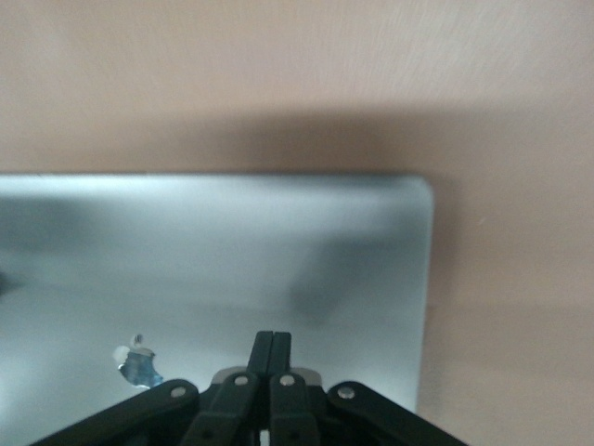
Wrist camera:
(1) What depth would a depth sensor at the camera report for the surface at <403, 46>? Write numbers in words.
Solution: Thirteen centimetres.
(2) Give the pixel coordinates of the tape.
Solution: Tape not visible.
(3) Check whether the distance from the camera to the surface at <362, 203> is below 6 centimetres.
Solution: No.
